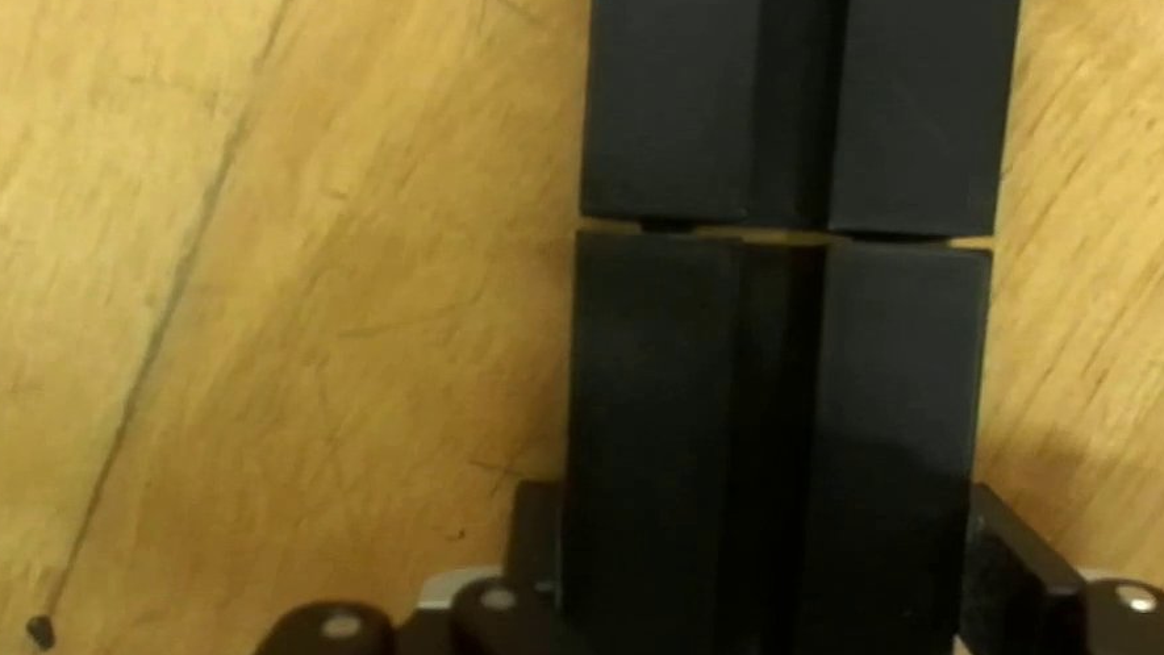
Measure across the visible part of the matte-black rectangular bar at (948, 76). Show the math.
Physical size ~ 2.6 cm
Endpoints: (842, 67), (1010, 82)
Size in the image = sqrt((1010 - 842)**2 + (82 - 67)**2) = 169 px
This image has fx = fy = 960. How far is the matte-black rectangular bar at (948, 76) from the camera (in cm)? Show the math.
Depth = focal length * physical size / size in the image = 960 * 2.6 / 169 = 14.8 cm
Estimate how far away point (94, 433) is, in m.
0.167
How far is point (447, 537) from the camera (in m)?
0.169
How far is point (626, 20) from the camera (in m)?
0.148
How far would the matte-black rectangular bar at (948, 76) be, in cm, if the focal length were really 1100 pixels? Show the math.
Depth = focal length * physical size / size in the image = 1100 * 2.6 / 169 = 16.9 cm
